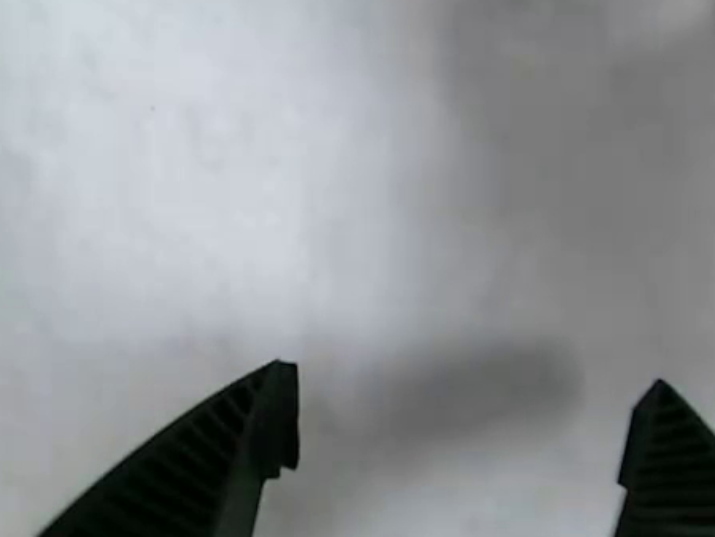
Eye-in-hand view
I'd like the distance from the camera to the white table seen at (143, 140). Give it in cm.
14.1
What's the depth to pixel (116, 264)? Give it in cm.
13.9
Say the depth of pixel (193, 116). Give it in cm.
14.2
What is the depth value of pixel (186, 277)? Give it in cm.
13.8
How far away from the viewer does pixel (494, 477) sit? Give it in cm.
13.2
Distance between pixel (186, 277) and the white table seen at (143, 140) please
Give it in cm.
2.9
